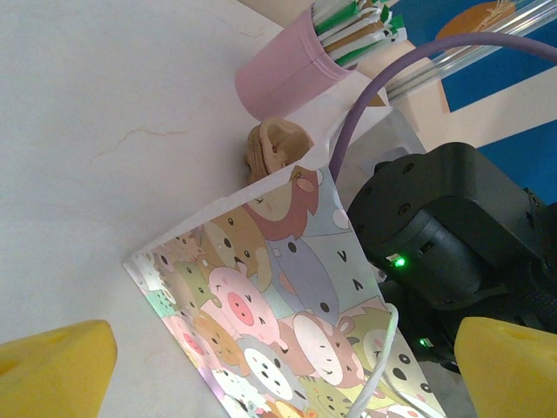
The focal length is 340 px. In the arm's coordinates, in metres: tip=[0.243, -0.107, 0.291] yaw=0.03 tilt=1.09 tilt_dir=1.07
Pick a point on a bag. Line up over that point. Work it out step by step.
Bag: pixel (262, 285)
Going straight down, the gripper lands at: (52, 354)
Offset right in the picture ≈ 0.064 m
Offset up in the picture ≈ 0.037 m
Picture right, in the arm's axes = (cos(yaw), sin(yaw)) = (cos(0.03), sin(0.03)) = (1.000, 0.030)
Picture up, in the arm's axes = (-sin(yaw), cos(yaw)) = (-0.030, 1.000)
Move = offset right × picture right + offset up × picture up = 0.064 × (1.000, 0.030) + 0.037 × (-0.030, 1.000) = (0.063, 0.039) m
New position = tip + move = (0.243, -0.107) + (0.063, 0.039) = (0.306, -0.068) m
Length of the move = √(0.063² + 0.039²) = 0.074 m
Lined up already (within 0.02 m)? 0.074 ≥ 0.02, so no
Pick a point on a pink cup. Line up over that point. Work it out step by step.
Pink cup: pixel (292, 70)
Going straight down, the gripper lands at: (52, 354)
Offset right in the picture ≈ 0.176 m
Offset up in the picture ≈ 0.348 m
Picture right, in the arm's axes = (cos(yaw), sin(yaw)) = (cos(0.03), sin(0.03)) = (1.000, 0.030)
Picture up, in the arm's axes = (-sin(yaw), cos(yaw)) = (-0.030, 1.000)
Move = offset right × picture right + offset up × picture up = 0.176 × (1.000, 0.030) + 0.348 × (-0.030, 1.000) = (0.166, 0.353) m
New position = tip + move = (0.243, -0.107) + (0.166, 0.353) = (0.409, 0.246) m
Length of the move = √(0.166² + 0.353²) = 0.390 m
Lined up already (within 0.02 m)? 0.390 ≥ 0.02, so no
